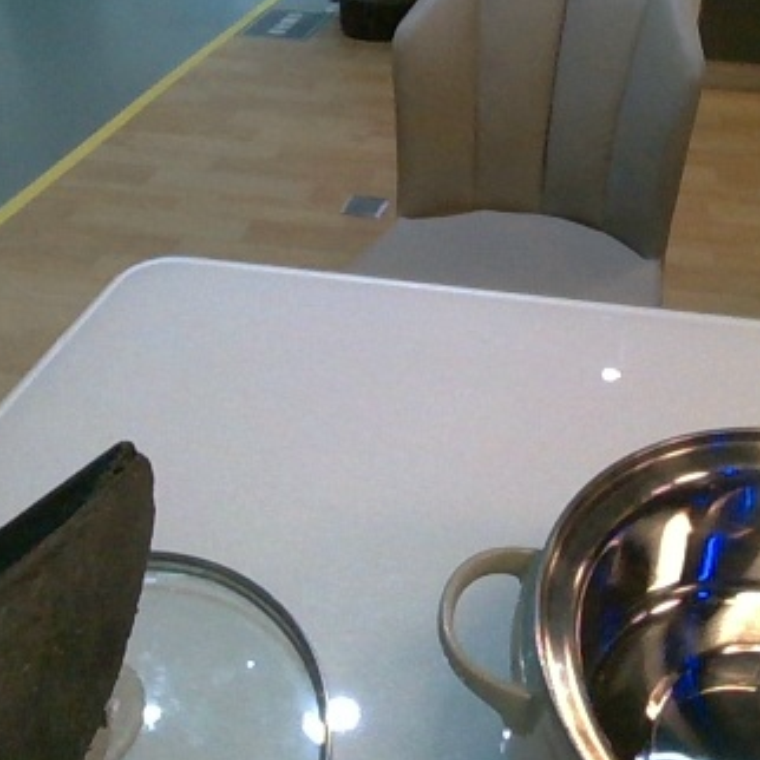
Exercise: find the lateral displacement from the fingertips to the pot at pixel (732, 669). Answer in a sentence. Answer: To line the gripper up with the pot at pixel (732, 669), it needs to move 12.3 cm right.
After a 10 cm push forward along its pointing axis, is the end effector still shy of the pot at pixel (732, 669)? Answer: Yes.
